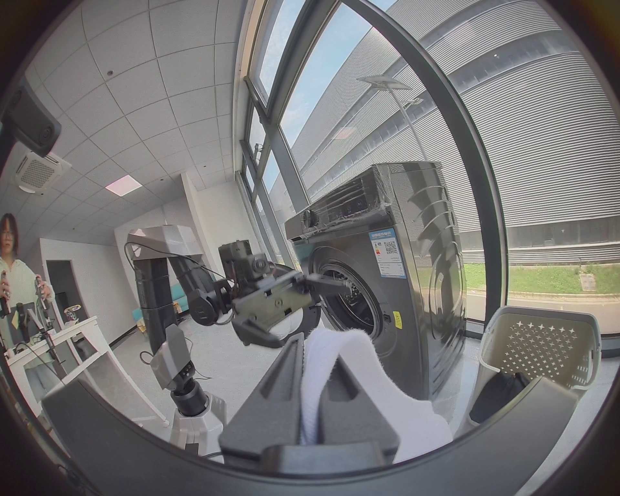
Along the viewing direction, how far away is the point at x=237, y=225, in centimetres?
The point at x=237, y=225 sits about 458.6 centimetres away.
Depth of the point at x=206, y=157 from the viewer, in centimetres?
Estimated at 303.3 centimetres.
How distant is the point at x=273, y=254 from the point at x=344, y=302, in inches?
Roughly 155.2 inches.
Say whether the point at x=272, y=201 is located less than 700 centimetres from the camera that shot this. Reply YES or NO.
YES
